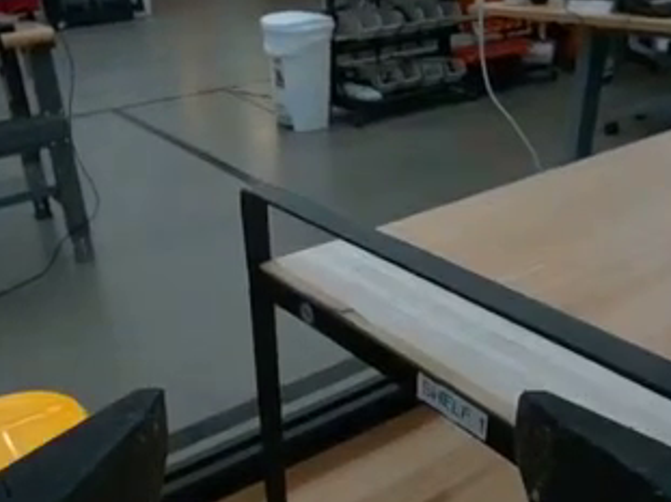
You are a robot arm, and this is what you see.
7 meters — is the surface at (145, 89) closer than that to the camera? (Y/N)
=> Y
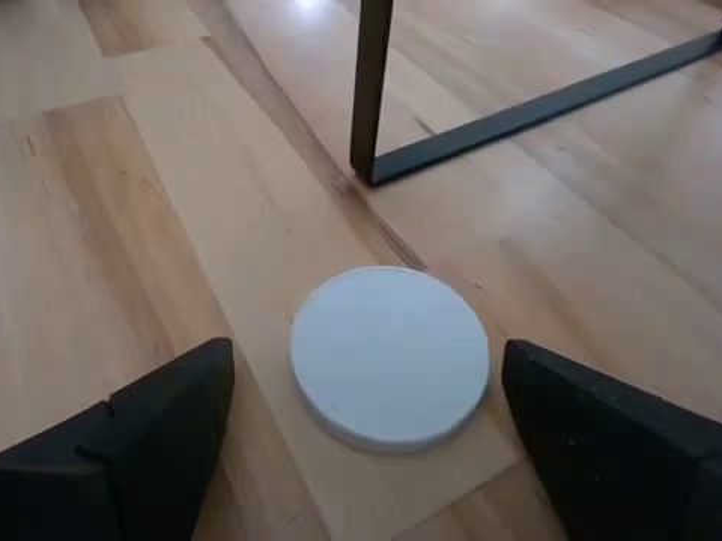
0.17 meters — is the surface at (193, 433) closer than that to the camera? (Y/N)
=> Y
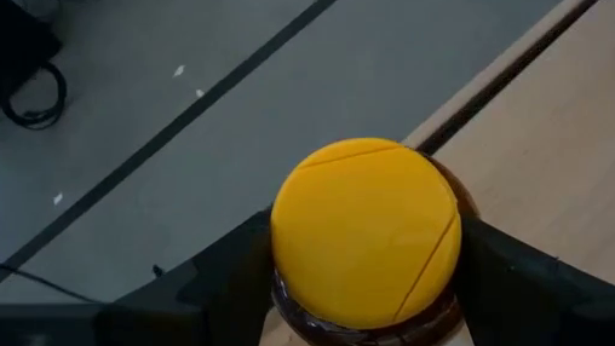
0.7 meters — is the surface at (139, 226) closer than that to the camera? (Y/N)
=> N
